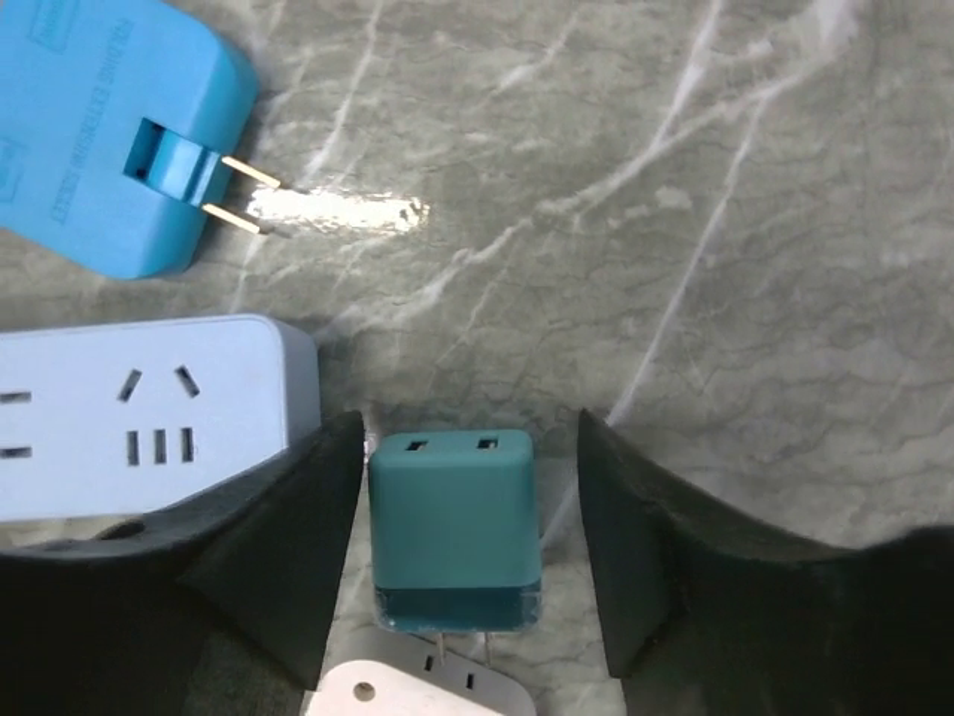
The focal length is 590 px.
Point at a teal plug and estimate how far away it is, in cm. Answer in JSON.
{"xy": [453, 522], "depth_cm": 13.5}
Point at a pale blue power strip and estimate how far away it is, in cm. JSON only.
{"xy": [142, 433], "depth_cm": 13.2}
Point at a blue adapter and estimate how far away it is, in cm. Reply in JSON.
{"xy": [112, 143], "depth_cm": 13.7}
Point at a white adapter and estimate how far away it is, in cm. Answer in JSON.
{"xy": [425, 694], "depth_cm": 15.6}
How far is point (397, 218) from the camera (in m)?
0.153
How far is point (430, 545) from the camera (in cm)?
13.6
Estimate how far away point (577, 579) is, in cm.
16.6
